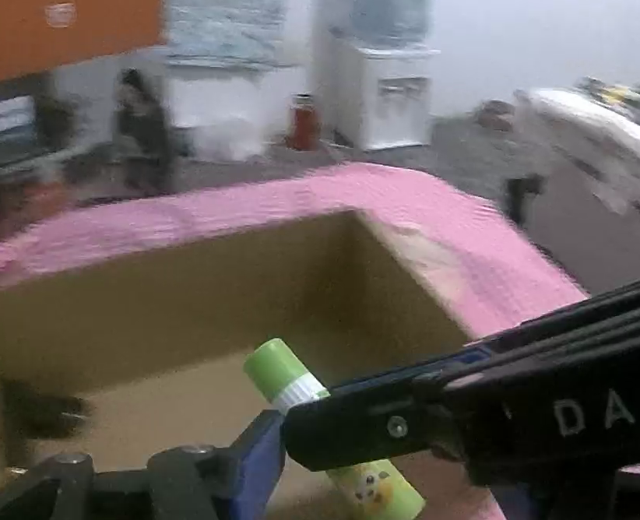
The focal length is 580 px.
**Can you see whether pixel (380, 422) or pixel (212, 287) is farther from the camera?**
Pixel (212, 287)

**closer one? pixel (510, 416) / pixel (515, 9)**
Pixel (510, 416)

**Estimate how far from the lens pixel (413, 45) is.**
Approximately 1.76 metres

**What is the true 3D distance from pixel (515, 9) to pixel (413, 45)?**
Approximately 0.57 metres

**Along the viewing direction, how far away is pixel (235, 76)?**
Approximately 1.84 metres

